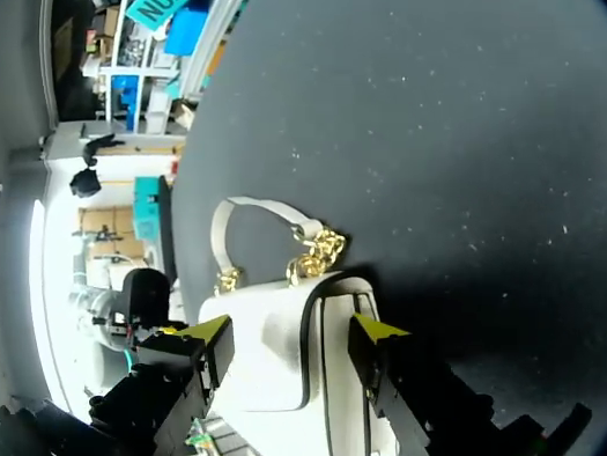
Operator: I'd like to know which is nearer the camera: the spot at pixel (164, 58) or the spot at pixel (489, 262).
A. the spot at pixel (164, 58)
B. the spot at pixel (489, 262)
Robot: B
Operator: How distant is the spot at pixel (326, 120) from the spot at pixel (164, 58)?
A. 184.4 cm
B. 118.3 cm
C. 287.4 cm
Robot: C
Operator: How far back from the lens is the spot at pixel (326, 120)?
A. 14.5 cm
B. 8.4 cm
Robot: A
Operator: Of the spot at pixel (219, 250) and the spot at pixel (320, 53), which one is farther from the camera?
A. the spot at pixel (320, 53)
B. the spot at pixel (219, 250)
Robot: B
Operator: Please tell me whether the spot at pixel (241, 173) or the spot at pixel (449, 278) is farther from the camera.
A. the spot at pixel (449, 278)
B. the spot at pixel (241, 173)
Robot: B
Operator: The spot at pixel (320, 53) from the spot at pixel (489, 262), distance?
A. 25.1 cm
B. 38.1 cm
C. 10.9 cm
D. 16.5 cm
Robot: D
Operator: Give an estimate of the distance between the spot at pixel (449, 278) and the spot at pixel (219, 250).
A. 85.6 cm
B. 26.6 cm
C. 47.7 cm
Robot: B
